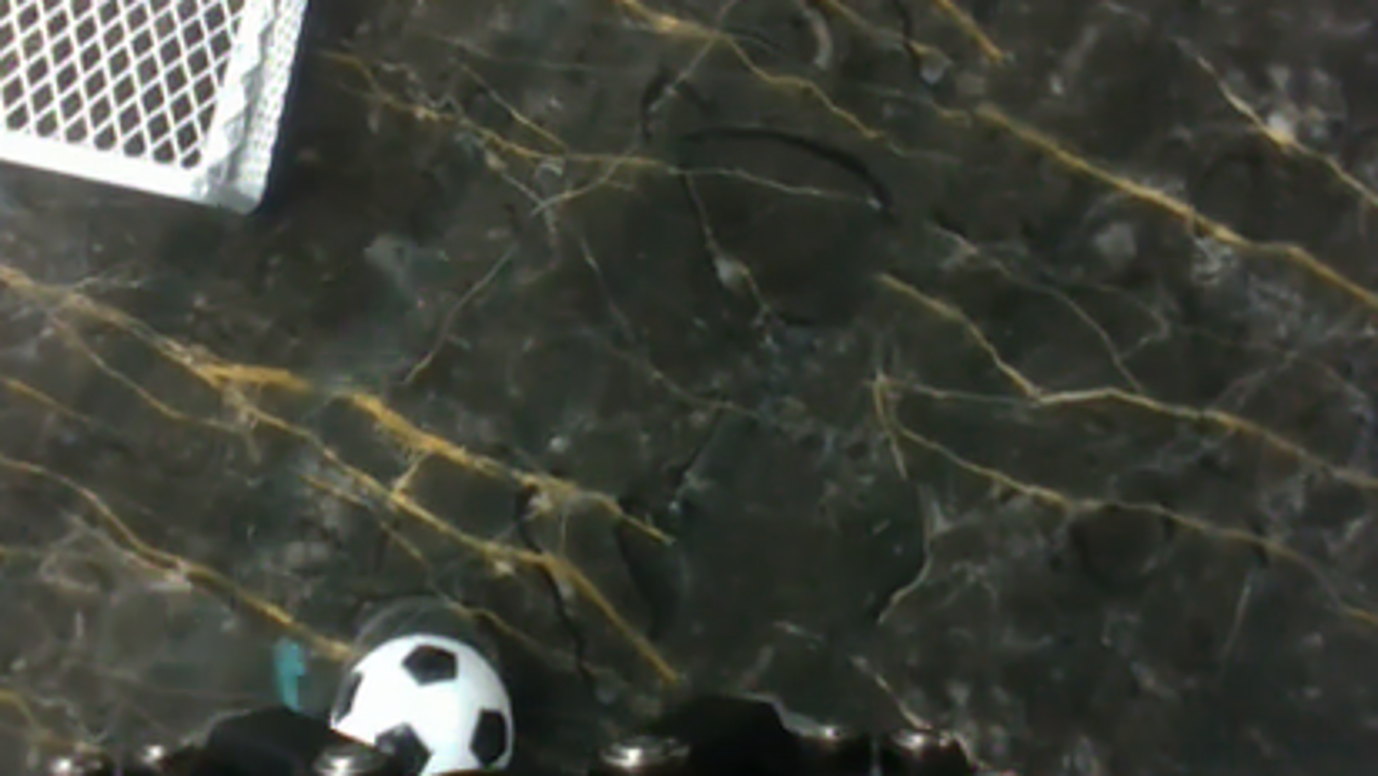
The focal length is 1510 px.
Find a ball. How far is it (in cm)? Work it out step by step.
Position in the image: (419, 704)
Edge pixels: (336, 707), (510, 707)
Size in the image = 510 - 336 = 174 px
Physical size ≈ 3.4 cm
Distance = focal length × physical size / size in the image = 1510 × 3.4 / 174 = 29.5 cm
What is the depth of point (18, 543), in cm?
30.9
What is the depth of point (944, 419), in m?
0.320
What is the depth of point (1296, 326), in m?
0.324
